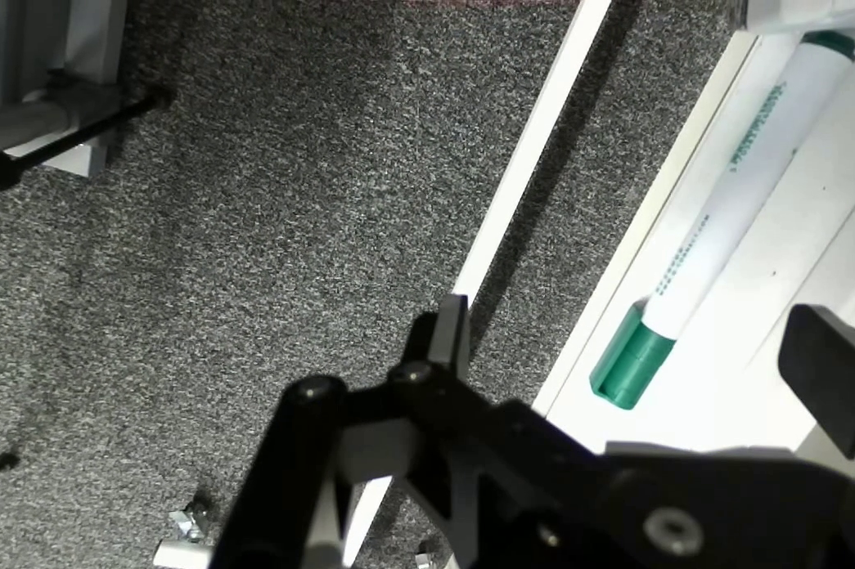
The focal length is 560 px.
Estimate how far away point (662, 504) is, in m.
0.076
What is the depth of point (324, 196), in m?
0.834
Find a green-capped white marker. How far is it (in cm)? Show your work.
Position in the image: (729, 197)
Endpoints: (706, 203), (747, 228)
Size in the image = sqrt((747 - 706)**2 + (228 - 203)**2) = 48 px
Real size ~ 1.6 cm
Depth = focal length * real size / size in the image = 560 * 1.6 / 48 = 18.7 cm
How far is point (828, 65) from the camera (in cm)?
17.5
